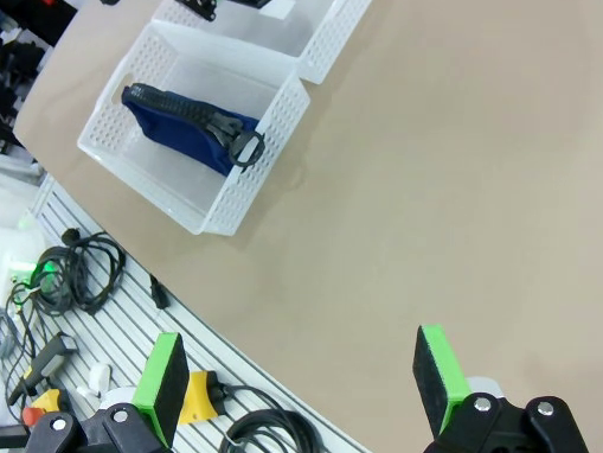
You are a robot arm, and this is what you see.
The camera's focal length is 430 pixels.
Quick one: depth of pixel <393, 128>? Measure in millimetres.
461
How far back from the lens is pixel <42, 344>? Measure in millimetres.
804
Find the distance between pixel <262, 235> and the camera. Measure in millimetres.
498
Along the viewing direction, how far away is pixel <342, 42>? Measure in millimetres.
504
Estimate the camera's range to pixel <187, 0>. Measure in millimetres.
485
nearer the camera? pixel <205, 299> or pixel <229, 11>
pixel <205, 299>
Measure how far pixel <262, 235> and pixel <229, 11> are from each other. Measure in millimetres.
365
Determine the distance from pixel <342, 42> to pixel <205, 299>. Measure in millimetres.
360
